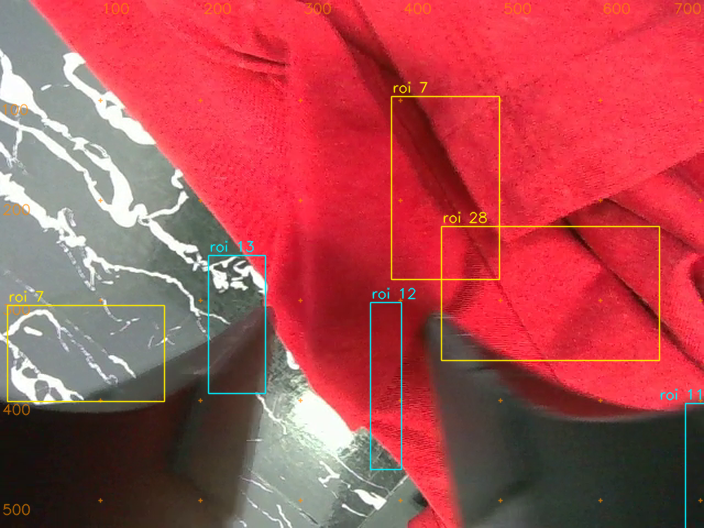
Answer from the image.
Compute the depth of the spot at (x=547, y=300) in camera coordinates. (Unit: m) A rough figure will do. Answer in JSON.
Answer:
{"answer_m": 0.14}
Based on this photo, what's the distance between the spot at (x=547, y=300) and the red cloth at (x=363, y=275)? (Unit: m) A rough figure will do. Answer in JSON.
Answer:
{"answer_m": 0.06}
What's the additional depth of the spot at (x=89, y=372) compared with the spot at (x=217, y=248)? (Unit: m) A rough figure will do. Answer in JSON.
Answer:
{"answer_m": 0.04}
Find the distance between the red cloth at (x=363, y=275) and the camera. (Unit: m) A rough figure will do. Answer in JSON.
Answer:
{"answer_m": 0.14}
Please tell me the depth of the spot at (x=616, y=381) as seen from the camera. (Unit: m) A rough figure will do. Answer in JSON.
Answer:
{"answer_m": 0.13}
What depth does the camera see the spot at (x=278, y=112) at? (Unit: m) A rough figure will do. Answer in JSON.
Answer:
{"answer_m": 0.16}
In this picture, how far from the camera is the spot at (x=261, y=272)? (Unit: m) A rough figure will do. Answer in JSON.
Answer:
{"answer_m": 0.17}
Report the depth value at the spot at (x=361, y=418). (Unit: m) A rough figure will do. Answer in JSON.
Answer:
{"answer_m": 0.16}
